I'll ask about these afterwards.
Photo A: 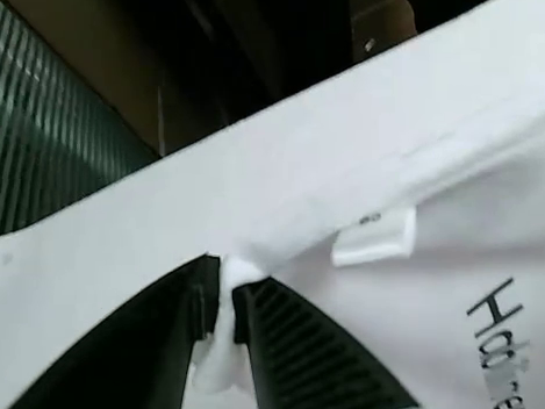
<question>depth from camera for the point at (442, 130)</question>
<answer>Approx. 489 millimetres</answer>
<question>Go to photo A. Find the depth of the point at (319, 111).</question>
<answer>Approx. 569 millimetres</answer>
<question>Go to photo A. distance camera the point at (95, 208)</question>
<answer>Approx. 638 millimetres</answer>
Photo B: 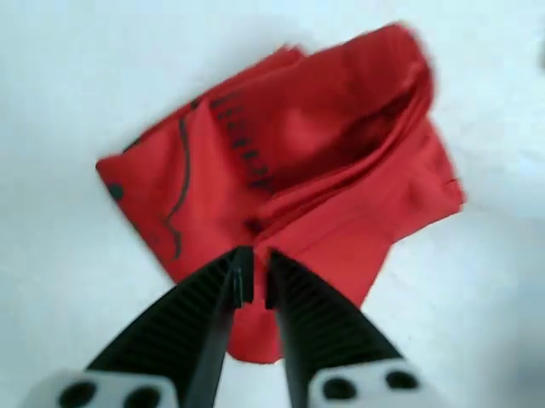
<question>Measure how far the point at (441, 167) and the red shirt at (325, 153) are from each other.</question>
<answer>Approx. 59 millimetres</answer>
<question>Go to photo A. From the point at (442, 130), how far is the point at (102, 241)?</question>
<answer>Approx. 384 millimetres</answer>
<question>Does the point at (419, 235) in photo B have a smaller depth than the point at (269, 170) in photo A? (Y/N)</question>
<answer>Y</answer>
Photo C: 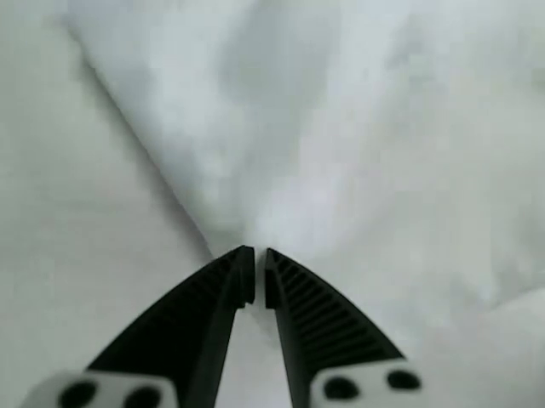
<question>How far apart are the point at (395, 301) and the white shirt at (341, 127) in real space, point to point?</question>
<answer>Approx. 71 millimetres</answer>
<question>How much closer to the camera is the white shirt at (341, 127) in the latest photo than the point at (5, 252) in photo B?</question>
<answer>91 millimetres</answer>
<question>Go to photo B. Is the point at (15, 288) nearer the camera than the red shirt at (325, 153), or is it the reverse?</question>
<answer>The red shirt at (325, 153)</answer>
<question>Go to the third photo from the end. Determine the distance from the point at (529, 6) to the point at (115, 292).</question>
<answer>Approx. 508 millimetres</answer>
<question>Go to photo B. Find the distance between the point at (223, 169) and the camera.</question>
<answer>Approx. 201 millimetres</answer>
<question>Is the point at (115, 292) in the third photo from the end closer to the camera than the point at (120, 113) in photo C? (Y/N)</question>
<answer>N</answer>
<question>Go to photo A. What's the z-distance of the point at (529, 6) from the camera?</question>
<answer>Approx. 530 millimetres</answer>
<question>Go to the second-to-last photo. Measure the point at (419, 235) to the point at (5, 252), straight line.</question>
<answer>Approx. 242 millimetres</answer>
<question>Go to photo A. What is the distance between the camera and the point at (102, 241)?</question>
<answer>Approx. 598 millimetres</answer>
